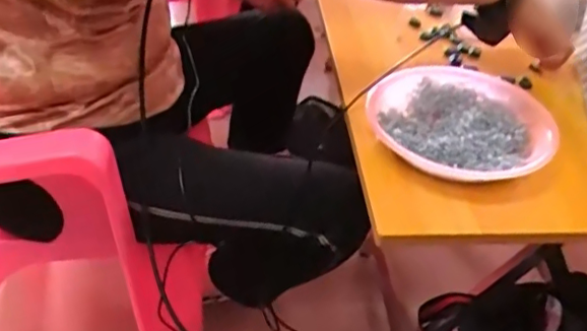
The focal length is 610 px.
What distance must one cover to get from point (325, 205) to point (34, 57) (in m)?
0.371

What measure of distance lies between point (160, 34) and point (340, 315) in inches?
29.33

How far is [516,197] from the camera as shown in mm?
591

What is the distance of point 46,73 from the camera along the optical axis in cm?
64.2

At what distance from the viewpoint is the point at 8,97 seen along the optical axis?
0.656m

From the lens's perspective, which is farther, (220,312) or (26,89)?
(220,312)

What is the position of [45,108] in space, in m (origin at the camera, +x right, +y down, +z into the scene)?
(-0.273, -0.063, 0.672)

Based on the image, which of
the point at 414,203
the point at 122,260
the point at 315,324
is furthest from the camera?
the point at 315,324

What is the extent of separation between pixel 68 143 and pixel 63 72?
0.078 m

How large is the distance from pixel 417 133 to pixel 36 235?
0.480 meters

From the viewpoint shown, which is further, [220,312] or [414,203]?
[220,312]

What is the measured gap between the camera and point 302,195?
0.760 meters

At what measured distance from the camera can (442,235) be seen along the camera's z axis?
1.789ft

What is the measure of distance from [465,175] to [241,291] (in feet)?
1.309

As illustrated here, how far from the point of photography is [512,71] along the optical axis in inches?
31.07

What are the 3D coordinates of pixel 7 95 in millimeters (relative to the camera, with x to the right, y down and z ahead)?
(-306, -74, 654)

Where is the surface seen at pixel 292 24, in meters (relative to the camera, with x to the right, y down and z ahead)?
(-0.001, -0.215, 0.934)

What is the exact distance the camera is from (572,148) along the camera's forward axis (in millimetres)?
651

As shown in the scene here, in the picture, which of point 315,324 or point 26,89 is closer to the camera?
point 26,89

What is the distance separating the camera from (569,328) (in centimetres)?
75.7

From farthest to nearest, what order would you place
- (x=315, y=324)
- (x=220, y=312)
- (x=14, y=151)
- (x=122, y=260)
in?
(x=315, y=324)
(x=220, y=312)
(x=122, y=260)
(x=14, y=151)

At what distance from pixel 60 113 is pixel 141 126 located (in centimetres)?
9.8

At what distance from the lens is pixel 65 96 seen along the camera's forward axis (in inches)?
26.54
